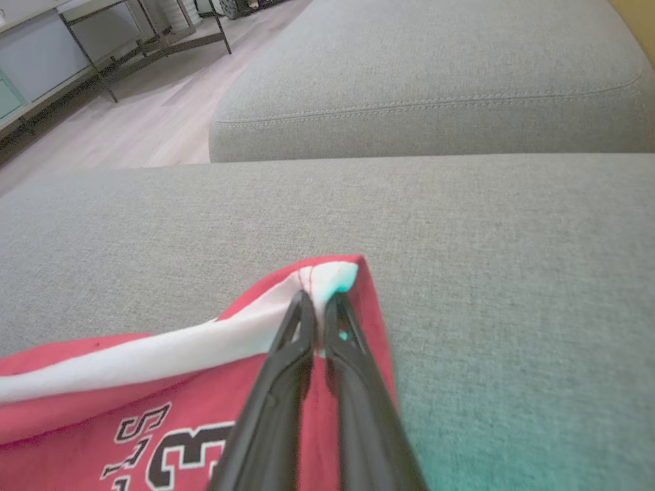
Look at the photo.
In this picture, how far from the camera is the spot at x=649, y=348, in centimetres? It's 11.5 cm away.
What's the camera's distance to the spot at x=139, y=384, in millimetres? I'd say 118 mm.
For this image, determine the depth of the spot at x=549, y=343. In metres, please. About 0.123 m from the camera.
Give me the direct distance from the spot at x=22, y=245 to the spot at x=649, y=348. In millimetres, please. It's about 413 mm.
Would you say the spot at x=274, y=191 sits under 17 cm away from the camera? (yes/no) no
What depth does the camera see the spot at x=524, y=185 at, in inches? Close to 7.8 in.
